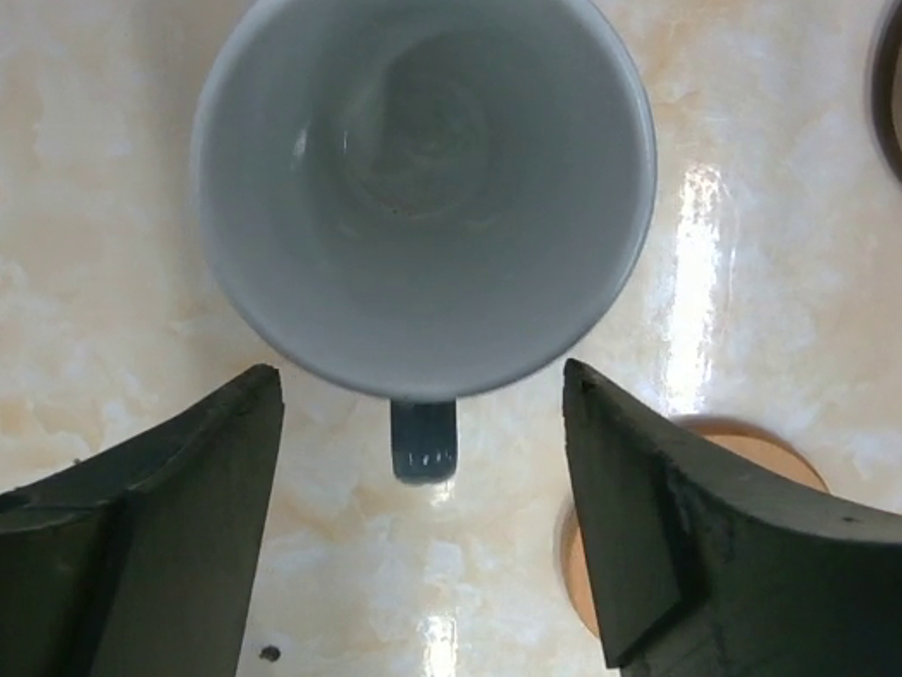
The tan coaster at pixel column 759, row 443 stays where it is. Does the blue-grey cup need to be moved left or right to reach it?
Right.
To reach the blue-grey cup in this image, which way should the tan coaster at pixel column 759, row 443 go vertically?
Up.
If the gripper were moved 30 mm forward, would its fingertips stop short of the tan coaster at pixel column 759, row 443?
Nope.
